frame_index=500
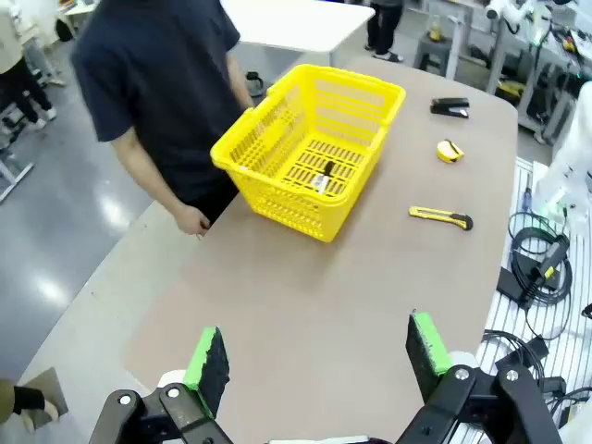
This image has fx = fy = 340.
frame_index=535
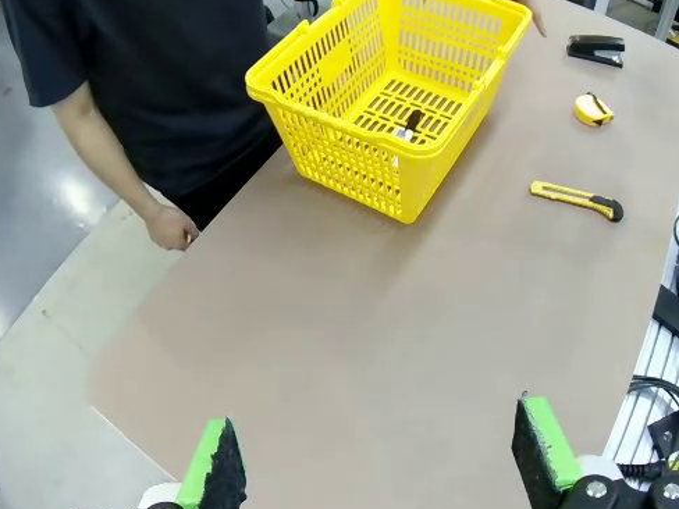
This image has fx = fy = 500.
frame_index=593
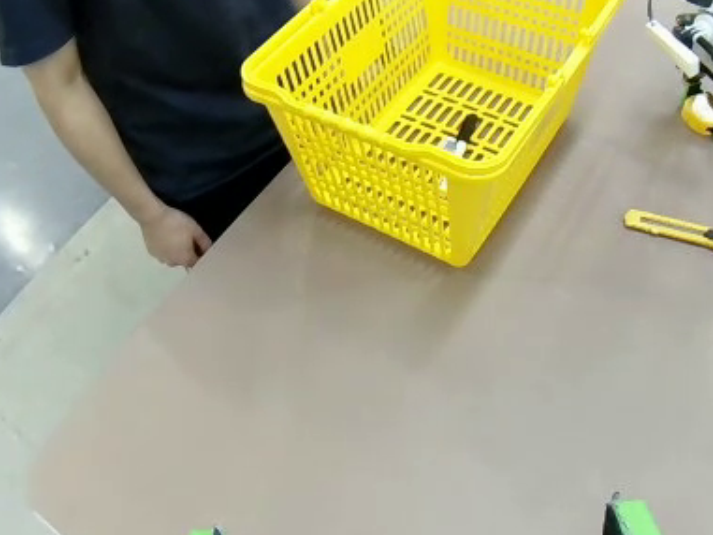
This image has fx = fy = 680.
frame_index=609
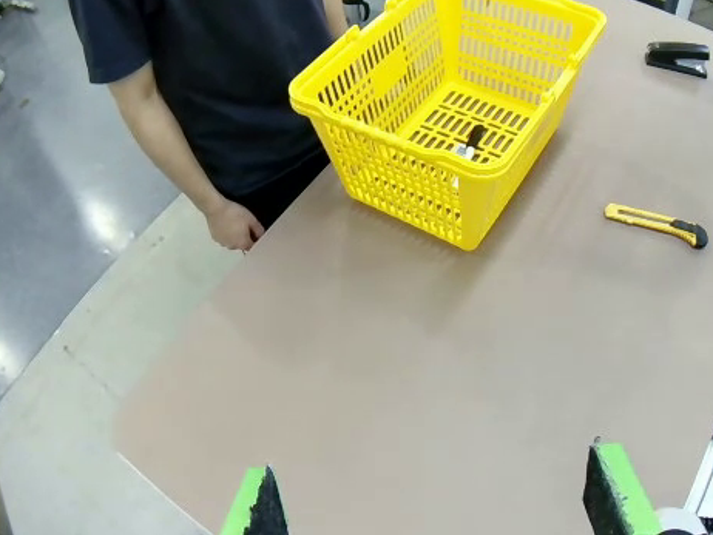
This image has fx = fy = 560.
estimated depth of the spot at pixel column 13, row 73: 2893 mm.
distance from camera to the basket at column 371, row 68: 677 mm.
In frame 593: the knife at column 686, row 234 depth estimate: 669 mm.
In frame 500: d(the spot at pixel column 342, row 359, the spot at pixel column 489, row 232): 421 mm.
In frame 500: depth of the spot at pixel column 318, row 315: 588 mm.
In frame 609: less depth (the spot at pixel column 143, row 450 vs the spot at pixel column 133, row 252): The spot at pixel column 143, row 450.
